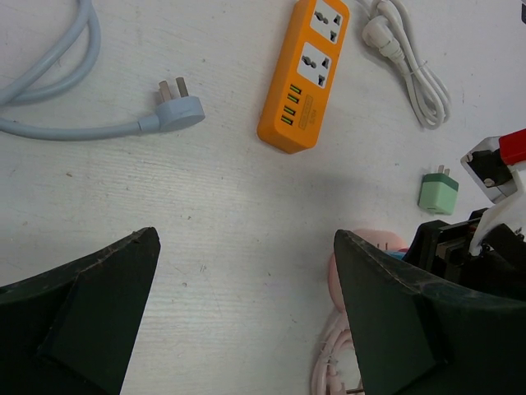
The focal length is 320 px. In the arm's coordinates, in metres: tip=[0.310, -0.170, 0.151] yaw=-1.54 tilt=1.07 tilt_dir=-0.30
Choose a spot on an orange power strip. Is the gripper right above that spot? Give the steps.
Orange power strip: at (292, 113)
Where the gripper would land: (168, 234)
Offset right in the image ≈ 0.098 m
Offset up in the image ≈ 0.109 m
Image right, in the arm's axes = (cos(yaw), sin(yaw)) = (cos(-1.54), sin(-1.54)) = (0.031, -1.000)
Image up, in the arm's axes = (-sin(yaw), cos(yaw)) = (1.000, 0.031)
Move = offset right * image right + offset up * image up = 0.098 * (0.031, -1.000) + 0.109 * (1.000, 0.031) = (0.112, -0.095) m
Target = tip + move = (0.310, -0.170) + (0.112, -0.095) = (0.422, -0.265) m
Length of the move = sqrt(0.112^2 + (-0.095)^2) = 0.147 m
Lined up (within 0.02 m)? 0.147 >= 0.02, so no
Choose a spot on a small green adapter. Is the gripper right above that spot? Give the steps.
Small green adapter: at (439, 192)
Where the gripper would land: (168, 234)
Offset right in the image ≈ 0.322 m
Offset up in the image ≈ 0.050 m
Image right, in the arm's axes = (cos(yaw), sin(yaw)) = (cos(-1.54), sin(-1.54)) = (0.031, -1.000)
Image up, in the arm's axes = (-sin(yaw), cos(yaw)) = (1.000, 0.031)
Move = offset right * image right + offset up * image up = 0.322 * (0.031, -1.000) + 0.050 * (1.000, 0.031) = (0.060, -0.320) m
Target = tip + move = (0.310, -0.170) + (0.060, -0.320) = (0.370, -0.490) m
Length of the move = sqrt(0.060^2 + (-0.320)^2) = 0.326 m
Lined up (within 0.02 m)? 0.326 >= 0.02, so no
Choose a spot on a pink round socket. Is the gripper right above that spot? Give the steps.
Pink round socket: at (386, 240)
Where the gripper would land: (168, 234)
Offset right in the image ≈ 0.223 m
Offset up in the image ≈ -0.007 m
Image right, in the arm's axes = (cos(yaw), sin(yaw)) = (cos(-1.54), sin(-1.54)) = (0.031, -1.000)
Image up, in the arm's axes = (-sin(yaw), cos(yaw)) = (1.000, 0.031)
Move = offset right * image right + offset up * image up = 0.223 * (0.031, -1.000) + (-0.007) * (1.000, 0.031) = (0.000, -0.223) m
Target = tip + move = (0.310, -0.170) + (0.000, -0.223) = (0.310, -0.393) m
Length of the move = sqrt(0.000^2 + (-0.223)^2) = 0.223 m
Lined up (within 0.02 m)? 0.223 >= 0.02, so no
